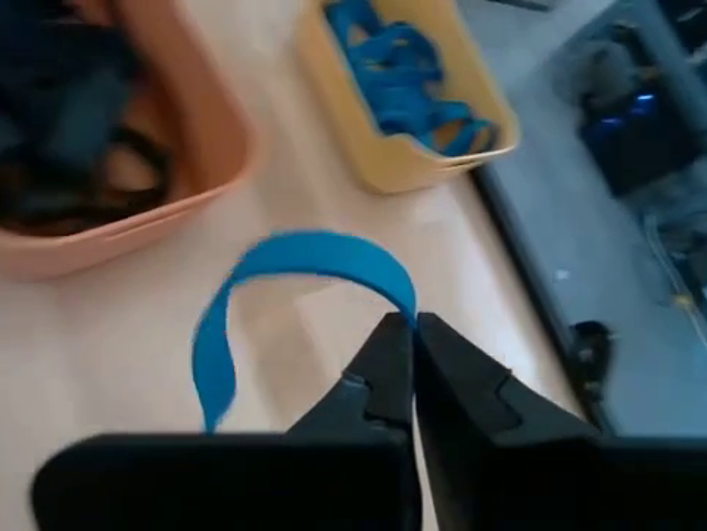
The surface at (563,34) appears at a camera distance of 120 inches.
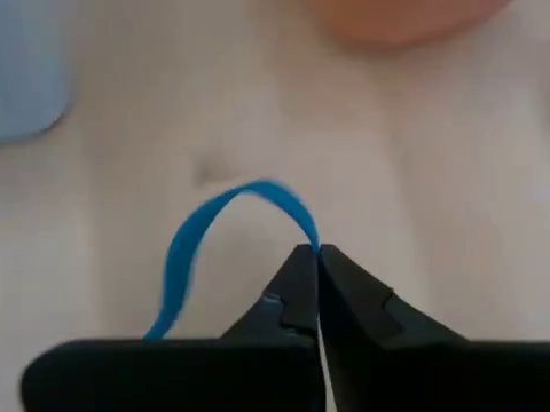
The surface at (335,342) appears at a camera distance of 3 inches.
